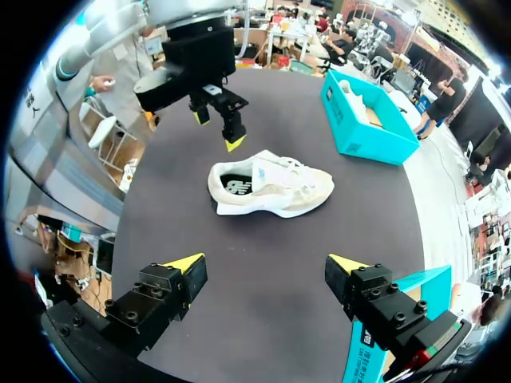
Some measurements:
Which way must the teal box seen at [391, 144] move to reach the shoe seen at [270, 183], left or right?
Left

Can you tell me if the shoe is too wide for a gripper that opens to 8 centimetres? Yes or no?
Yes

